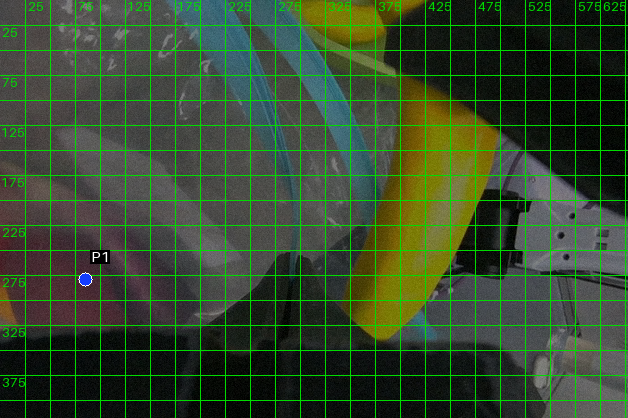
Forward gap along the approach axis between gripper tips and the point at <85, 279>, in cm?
Counting only the direction the gripper points, the point at <85, 279> is ahead of the jaw tips by 5.6 cm.
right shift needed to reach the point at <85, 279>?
nope
